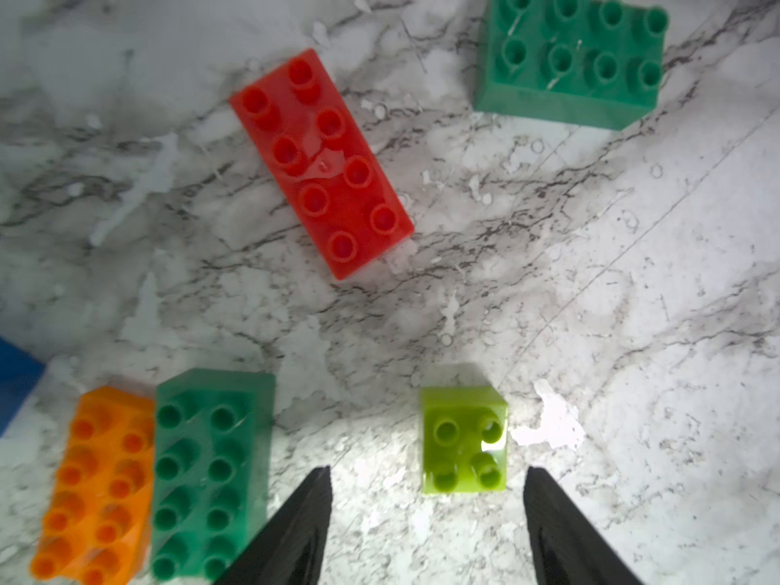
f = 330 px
Poking the orange brick @ [96, 531] so it drifts toward the lime brick @ [463, 413]: right or left side, as the camera sees it?
=> left
For someone standing in front of the camera and facing it, is the orange brick @ [96, 531] to their right or left?
=> right
If the image were displayed upside down on a monitor, which of the orange brick @ [96, 531] or the lime brick @ [463, 413] would a viewer see further down the screen?
=> the lime brick
If this photo were turned upside down, which would then appear higher in it: the orange brick @ [96, 531] or the lime brick @ [463, 413]?
=> the orange brick
